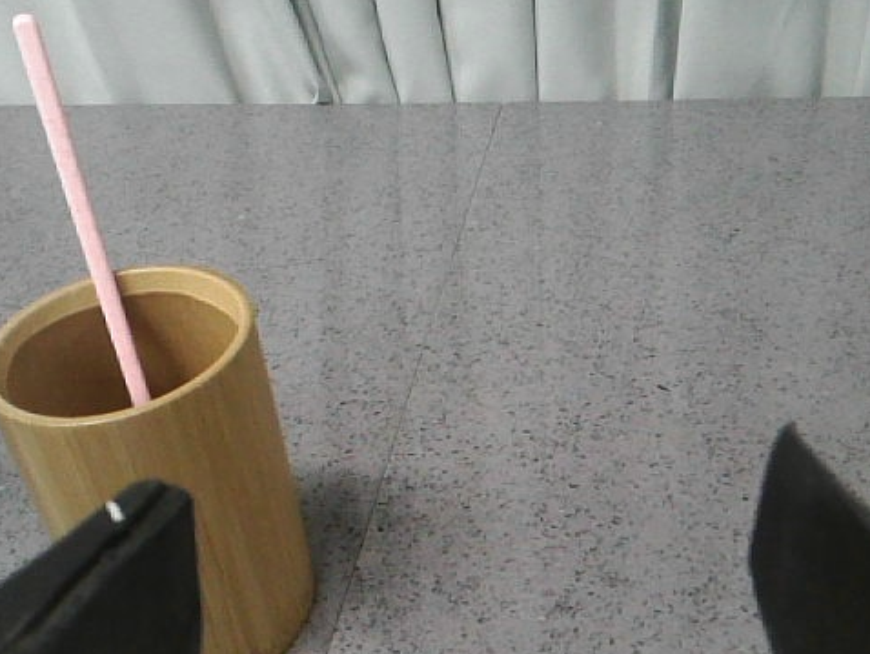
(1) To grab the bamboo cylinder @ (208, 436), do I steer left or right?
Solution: left
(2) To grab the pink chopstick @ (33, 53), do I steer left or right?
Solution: left
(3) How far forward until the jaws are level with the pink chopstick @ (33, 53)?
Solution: 20.2 cm
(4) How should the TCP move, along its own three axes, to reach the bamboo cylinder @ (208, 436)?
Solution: left: 7.6 cm, then down: 6.2 cm, then forward: 13.5 cm
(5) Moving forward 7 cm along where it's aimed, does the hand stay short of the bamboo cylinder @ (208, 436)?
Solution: yes
